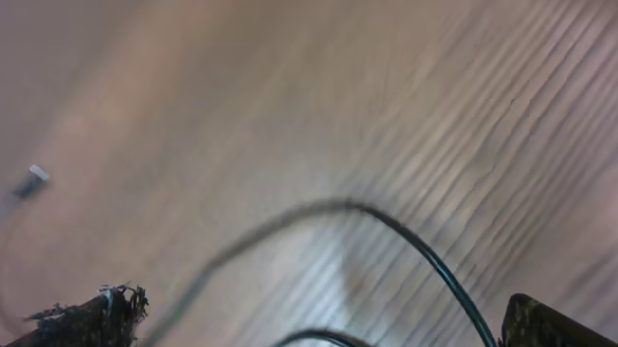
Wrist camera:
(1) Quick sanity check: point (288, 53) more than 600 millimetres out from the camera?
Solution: nope
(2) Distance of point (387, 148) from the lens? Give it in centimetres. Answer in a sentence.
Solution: Along the camera's viewing axis, point (387, 148) is 25.1 centimetres out.
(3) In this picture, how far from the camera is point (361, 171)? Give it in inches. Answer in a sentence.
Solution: Seen from the camera, point (361, 171) lies at a depth of 10.0 inches.
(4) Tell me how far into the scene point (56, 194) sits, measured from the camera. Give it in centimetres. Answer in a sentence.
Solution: Point (56, 194) appears at a camera distance of 32.8 centimetres.
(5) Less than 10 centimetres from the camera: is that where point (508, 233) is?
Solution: nope
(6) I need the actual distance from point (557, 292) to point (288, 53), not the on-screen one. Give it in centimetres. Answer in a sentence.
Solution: distance from point (557, 292) to point (288, 53) is roughly 24.0 centimetres
